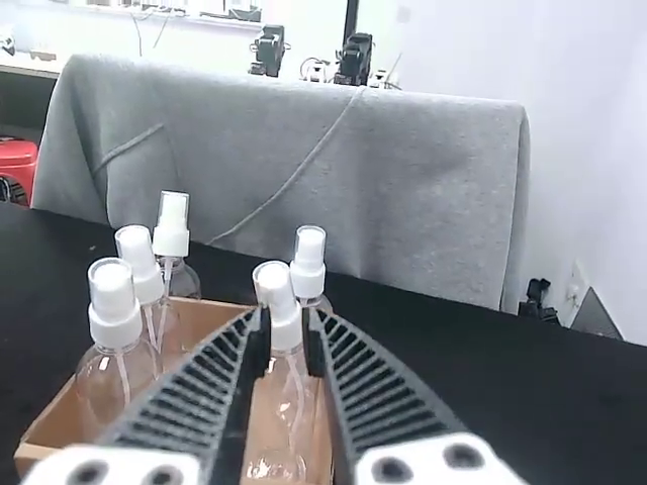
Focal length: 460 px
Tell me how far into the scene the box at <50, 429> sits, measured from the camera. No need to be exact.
25 cm
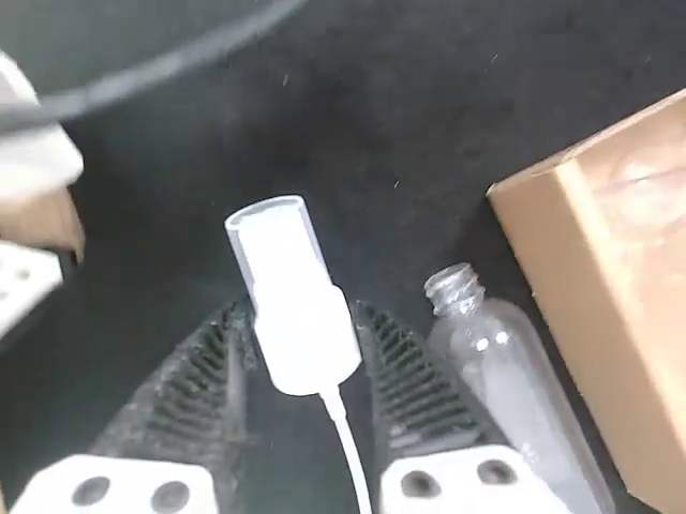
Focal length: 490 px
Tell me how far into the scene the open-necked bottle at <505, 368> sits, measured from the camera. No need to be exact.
18 cm
